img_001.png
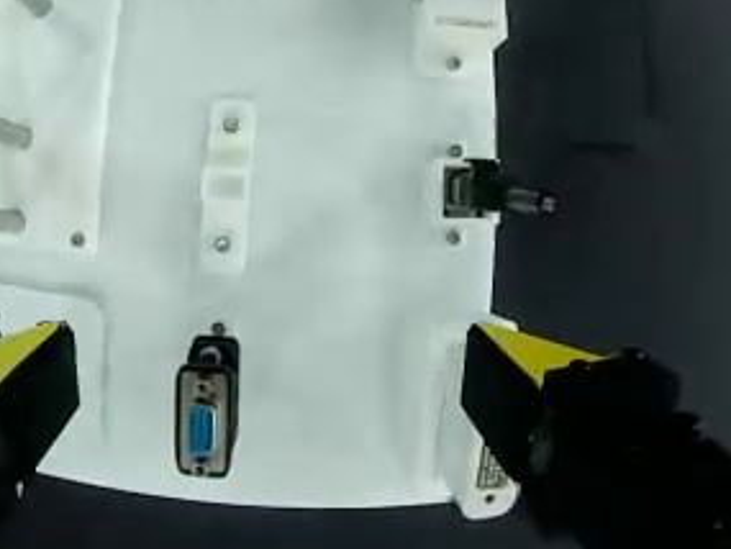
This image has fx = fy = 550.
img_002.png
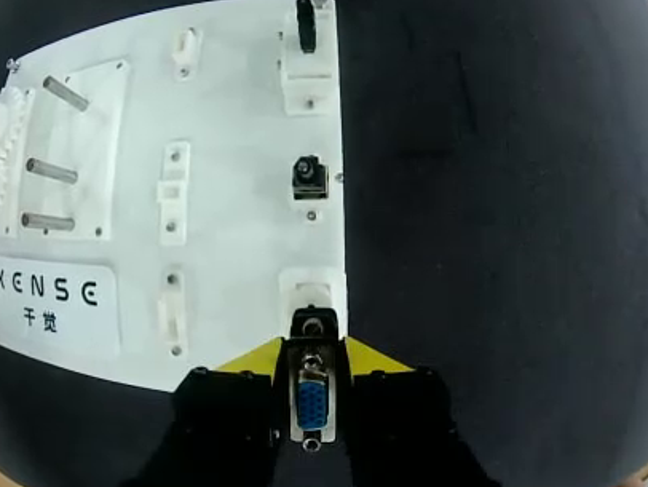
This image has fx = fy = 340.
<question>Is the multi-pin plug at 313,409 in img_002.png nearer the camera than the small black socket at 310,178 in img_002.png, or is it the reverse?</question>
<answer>multi-pin plug</answer>
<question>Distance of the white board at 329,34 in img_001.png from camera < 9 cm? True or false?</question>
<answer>false</answer>
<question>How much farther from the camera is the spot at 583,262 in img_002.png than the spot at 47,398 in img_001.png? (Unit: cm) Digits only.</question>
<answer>10</answer>
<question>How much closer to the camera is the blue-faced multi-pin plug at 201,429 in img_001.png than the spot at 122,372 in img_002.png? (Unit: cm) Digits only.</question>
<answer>4</answer>
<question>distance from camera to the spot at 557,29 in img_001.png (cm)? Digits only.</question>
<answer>20</answer>
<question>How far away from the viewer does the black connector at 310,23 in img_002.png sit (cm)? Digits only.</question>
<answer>13</answer>
